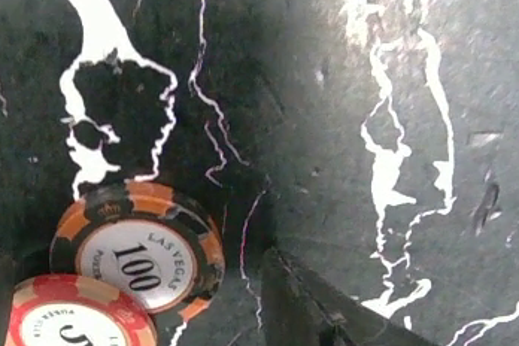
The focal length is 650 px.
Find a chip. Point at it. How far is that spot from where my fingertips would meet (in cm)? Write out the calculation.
Where the fingertips would meet: pixel (132, 263), depth ≈ 14.9 cm
Chip: pixel (136, 240), depth ≈ 14.3 cm
Forward = object depth - fingertip depth = 14.3 - 14.9 = -0.6 cm
Right of the fingertips ≈ 0.1 cm
Down from the fingertips ≈ -0.6 cm
Straight-line distance = √(forward² + right² + down²) = √((-0.6)² + 0.1² + (-0.6)²) = 0.9 cm
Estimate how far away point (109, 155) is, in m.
0.141
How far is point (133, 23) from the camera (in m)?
0.126
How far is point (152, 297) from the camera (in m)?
0.152
